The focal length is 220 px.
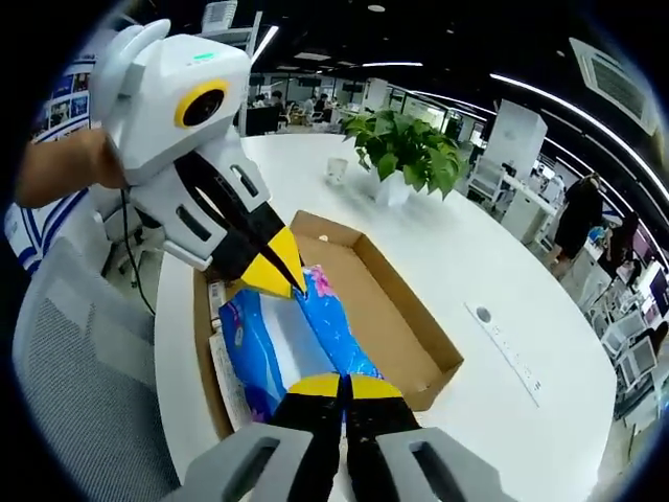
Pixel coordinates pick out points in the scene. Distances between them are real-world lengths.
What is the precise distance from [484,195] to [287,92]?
17.539 feet

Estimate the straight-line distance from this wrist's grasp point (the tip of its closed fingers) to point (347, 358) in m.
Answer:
0.010

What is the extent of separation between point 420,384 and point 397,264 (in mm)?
281

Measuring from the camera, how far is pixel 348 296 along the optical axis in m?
0.306

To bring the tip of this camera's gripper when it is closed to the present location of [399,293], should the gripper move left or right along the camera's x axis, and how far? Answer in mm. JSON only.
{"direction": "right", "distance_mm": 81}

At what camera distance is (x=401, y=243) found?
1.745 feet

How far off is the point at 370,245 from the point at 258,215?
0.991ft

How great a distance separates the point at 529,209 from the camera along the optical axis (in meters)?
2.028

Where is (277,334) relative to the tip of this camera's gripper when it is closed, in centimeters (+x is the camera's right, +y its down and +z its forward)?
(-5.6, -1.2, 1.0)

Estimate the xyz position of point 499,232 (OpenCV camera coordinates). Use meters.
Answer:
(0.640, -0.152, 0.744)

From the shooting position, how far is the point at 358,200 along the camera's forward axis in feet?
2.192

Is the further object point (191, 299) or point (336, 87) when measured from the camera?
point (336, 87)

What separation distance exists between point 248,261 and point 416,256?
0.446m

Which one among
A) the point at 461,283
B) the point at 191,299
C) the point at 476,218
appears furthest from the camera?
the point at 476,218

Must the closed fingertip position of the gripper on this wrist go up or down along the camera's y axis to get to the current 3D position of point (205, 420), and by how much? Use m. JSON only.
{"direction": "down", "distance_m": 0.137}

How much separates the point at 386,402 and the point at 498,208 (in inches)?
137.54

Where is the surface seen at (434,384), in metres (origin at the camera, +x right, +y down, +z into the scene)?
(0.112, 0.142, 0.231)

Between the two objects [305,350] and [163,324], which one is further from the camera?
[163,324]

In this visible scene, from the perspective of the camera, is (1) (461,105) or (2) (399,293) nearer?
(2) (399,293)

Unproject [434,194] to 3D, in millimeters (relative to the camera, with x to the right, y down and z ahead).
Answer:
(394, -330, 871)

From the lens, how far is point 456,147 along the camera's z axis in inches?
19.67

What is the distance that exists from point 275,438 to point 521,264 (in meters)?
0.853

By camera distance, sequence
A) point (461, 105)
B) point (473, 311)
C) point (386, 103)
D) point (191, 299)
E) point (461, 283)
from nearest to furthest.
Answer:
point (191, 299) < point (473, 311) < point (461, 283) < point (461, 105) < point (386, 103)

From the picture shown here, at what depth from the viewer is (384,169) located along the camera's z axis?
1.636ft

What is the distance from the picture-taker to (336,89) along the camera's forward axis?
4.734 m

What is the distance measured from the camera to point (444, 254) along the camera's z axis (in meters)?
0.532

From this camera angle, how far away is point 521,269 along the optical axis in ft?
1.888
